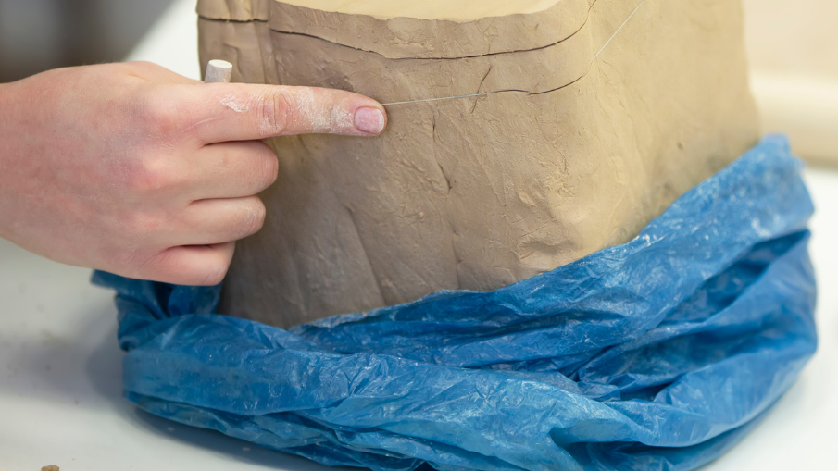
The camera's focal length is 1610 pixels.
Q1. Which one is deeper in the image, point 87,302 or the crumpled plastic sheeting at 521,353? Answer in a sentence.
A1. Of the pair the crumpled plastic sheeting at 521,353 and point 87,302, the one farther out is point 87,302.

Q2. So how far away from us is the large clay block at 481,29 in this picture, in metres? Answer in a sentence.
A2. The camera sees the large clay block at 481,29 at a depth of 0.605 metres.

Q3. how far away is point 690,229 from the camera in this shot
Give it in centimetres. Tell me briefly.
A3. The camera is separated from point 690,229 by 65.9 centimetres.

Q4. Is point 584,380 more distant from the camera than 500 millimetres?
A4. Yes.

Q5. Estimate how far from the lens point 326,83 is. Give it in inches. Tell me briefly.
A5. The z-distance from the camera to point 326,83 is 25.1 inches.

